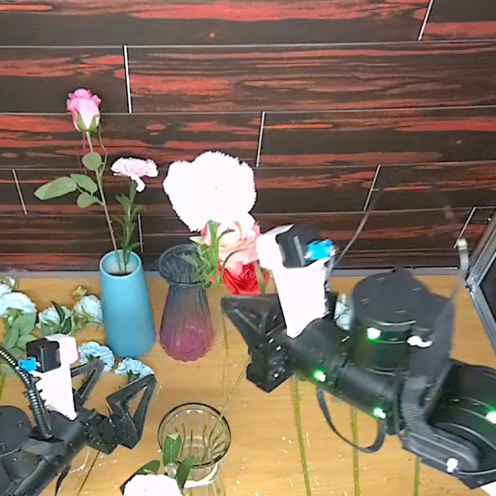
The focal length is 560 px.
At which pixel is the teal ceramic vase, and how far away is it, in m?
(128, 321), 1.004 m
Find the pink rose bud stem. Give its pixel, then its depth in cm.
(84, 105), 86.1 cm
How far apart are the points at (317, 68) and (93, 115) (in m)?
0.361
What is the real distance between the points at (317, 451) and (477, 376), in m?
0.563
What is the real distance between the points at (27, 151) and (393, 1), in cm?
63.2
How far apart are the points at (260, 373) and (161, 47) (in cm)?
60.0
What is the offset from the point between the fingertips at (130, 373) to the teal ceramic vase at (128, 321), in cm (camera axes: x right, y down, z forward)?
-2.9, -6.9, 29.4
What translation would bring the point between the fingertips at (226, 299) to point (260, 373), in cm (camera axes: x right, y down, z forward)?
2.5, 7.1, -7.3
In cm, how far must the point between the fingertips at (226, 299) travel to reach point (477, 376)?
24.2
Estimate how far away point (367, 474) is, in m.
0.935
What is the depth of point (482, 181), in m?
1.078
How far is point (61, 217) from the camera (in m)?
1.134
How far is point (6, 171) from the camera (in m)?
1.045
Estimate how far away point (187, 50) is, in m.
0.872
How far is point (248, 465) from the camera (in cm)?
95.3
